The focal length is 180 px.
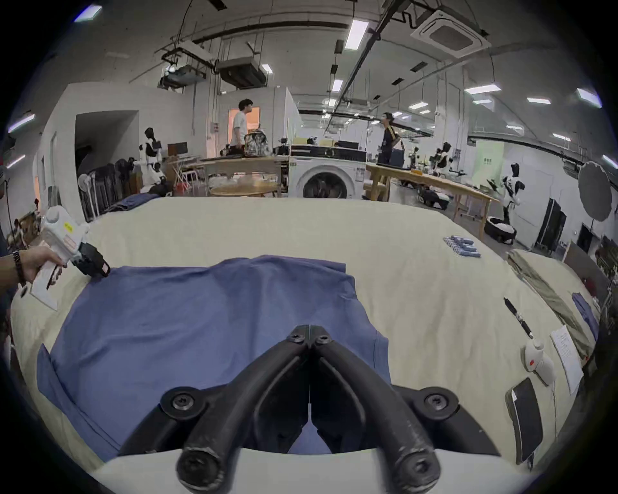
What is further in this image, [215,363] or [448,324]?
[448,324]

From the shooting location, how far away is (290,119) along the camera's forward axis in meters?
5.881

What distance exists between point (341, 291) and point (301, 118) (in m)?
8.842

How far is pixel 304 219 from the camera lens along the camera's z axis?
63.4cm

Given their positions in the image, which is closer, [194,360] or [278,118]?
[194,360]

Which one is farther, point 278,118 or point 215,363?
point 278,118

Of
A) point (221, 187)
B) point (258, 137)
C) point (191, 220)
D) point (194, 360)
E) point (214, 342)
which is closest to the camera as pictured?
point (194, 360)

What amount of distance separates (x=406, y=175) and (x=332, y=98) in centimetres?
781.6

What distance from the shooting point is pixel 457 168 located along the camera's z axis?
4.523 metres

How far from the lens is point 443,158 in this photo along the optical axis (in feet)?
9.927

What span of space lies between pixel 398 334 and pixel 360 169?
1.318 meters

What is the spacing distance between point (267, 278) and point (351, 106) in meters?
9.146

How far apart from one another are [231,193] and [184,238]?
1.227m

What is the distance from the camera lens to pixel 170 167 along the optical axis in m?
3.371

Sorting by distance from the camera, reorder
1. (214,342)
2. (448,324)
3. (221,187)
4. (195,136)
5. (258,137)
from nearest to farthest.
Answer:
(214,342), (448,324), (258,137), (221,187), (195,136)

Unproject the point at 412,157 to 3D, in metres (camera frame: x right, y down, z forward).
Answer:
(3.679, -3.178, 5.313)

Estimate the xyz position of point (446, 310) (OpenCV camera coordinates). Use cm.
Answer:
(27.1, 12.5, 28.0)

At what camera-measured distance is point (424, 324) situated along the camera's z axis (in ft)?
0.842

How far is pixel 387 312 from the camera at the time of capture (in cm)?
28.8

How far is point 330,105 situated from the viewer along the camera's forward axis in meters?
6.550

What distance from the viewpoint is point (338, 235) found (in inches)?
21.02

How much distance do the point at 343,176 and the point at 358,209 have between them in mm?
690

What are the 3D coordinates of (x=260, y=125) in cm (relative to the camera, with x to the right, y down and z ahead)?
(-164.8, -410.6, 518.9)
